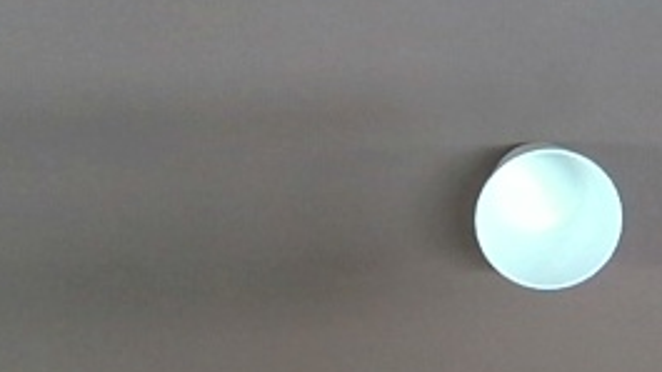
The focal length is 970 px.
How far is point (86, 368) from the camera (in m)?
0.611
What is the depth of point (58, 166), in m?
0.586
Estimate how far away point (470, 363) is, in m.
0.611
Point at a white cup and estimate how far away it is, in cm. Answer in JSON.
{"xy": [548, 215], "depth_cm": 57.4}
